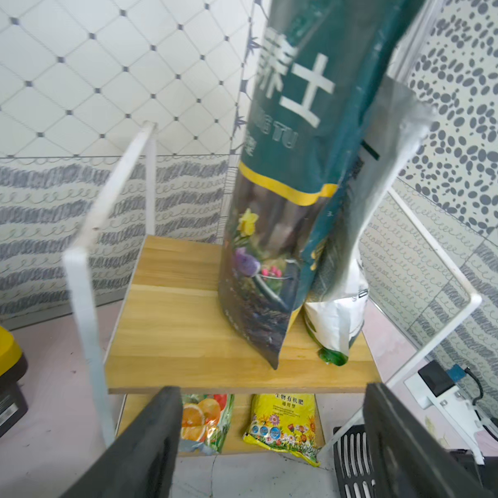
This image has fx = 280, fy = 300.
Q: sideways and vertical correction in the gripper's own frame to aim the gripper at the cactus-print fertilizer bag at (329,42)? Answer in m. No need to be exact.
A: The gripper should go 0.03 m right and 0.11 m up.
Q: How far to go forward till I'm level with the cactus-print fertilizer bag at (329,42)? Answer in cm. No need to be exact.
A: 11 cm more.
